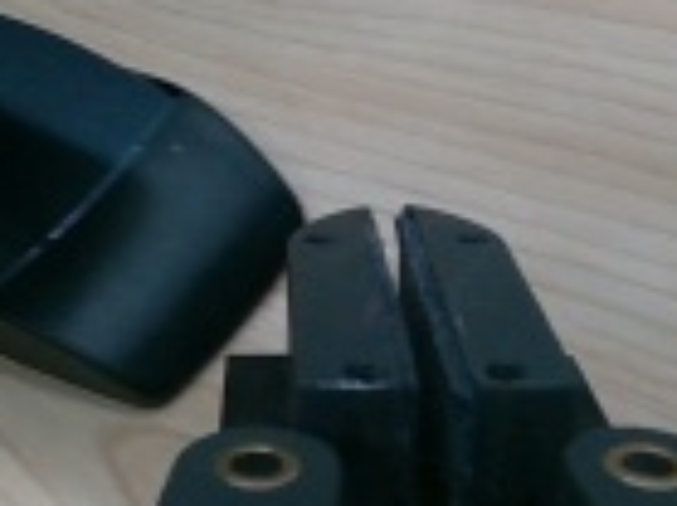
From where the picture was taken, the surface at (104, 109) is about 162 mm away.
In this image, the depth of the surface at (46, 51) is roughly 174 mm.
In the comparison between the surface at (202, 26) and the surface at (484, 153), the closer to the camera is the surface at (484, 153).
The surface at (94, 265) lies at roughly 148 mm from the camera.
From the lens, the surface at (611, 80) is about 172 mm away.
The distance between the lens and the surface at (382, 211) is 164 mm.
